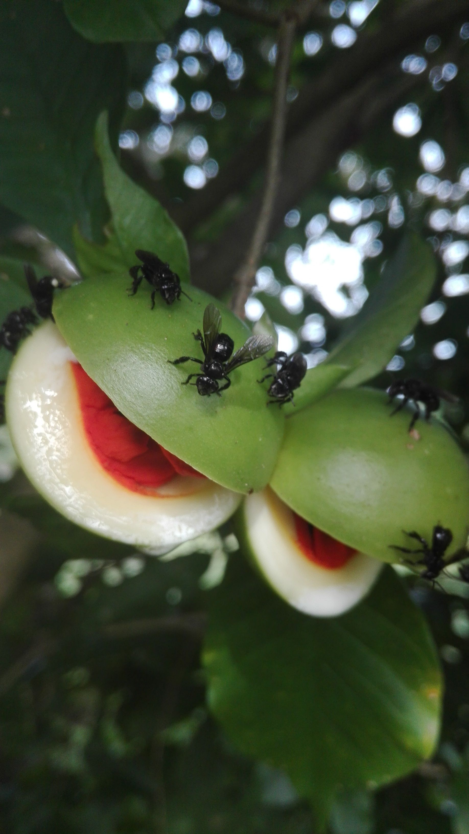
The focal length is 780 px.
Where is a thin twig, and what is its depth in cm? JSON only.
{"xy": [271, 170], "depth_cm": 10.9}
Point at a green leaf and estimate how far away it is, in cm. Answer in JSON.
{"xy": [324, 685], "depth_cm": 11.8}
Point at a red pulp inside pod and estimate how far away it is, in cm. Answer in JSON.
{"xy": [124, 442], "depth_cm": 9.5}
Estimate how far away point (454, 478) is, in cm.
9.3
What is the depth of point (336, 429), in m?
0.095
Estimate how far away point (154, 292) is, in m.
0.085
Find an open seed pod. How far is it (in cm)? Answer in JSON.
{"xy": [101, 454], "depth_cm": 9.5}
